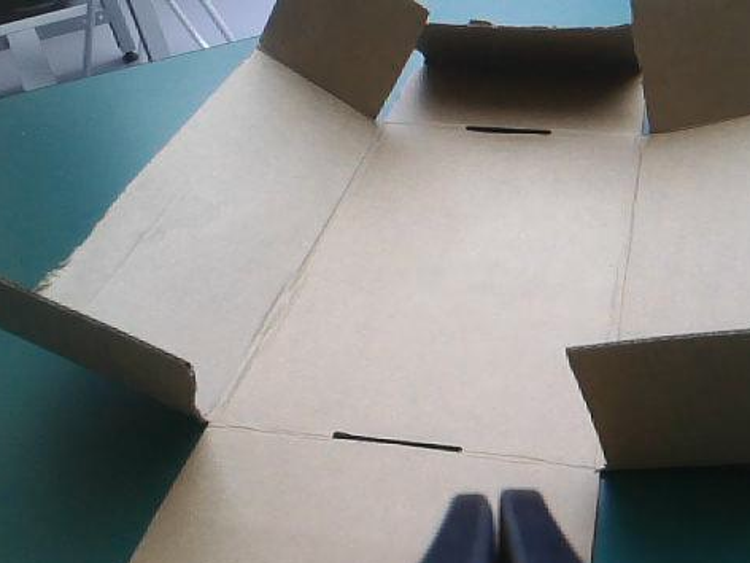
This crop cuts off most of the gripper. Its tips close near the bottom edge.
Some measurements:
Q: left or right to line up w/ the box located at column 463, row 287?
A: left
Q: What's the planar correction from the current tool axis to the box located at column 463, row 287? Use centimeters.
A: left: 1.1 / down: 4.9
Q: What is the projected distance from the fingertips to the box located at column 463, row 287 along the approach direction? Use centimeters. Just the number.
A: 30.1
